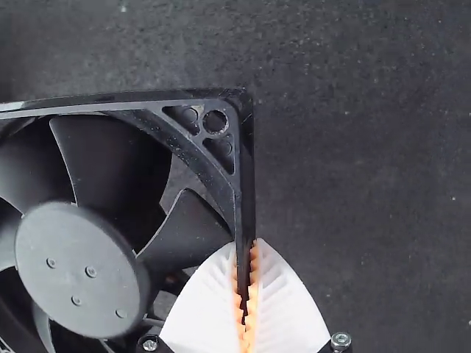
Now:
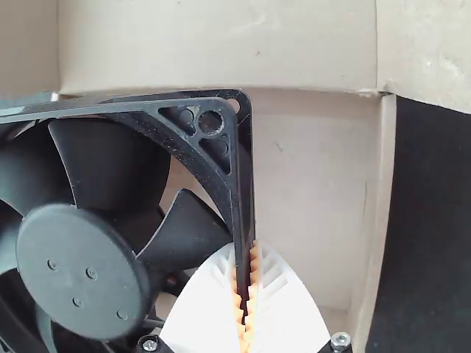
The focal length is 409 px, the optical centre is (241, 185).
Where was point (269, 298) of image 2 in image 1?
moved
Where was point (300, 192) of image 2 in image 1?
out of view
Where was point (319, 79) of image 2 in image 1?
out of view
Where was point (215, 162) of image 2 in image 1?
moved
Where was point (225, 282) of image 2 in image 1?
moved
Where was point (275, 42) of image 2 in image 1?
out of view
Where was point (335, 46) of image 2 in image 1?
out of view
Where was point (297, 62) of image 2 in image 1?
out of view
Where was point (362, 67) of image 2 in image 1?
out of view
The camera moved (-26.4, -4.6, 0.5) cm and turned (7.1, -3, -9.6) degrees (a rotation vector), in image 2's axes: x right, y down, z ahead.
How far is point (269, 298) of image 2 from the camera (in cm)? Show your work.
Match in image 1: it moved, so can't triangulate
Depth ≈ 12.4 cm
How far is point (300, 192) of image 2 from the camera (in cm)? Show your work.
Match in image 1: out of view, so can't triangulate
Depth ≈ 25.5 cm
